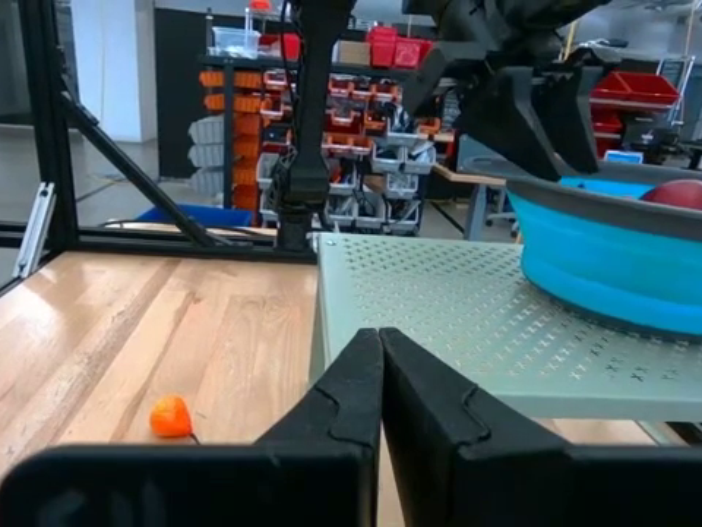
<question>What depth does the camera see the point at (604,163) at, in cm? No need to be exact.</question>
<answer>40 cm</answer>
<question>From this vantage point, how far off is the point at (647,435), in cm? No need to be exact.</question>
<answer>44 cm</answer>
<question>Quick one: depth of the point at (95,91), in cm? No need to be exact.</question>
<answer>481 cm</answer>
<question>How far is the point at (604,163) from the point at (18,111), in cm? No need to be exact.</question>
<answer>599 cm</answer>
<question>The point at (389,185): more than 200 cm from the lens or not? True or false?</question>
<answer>True</answer>
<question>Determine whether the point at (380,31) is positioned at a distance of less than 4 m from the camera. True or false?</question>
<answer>True</answer>
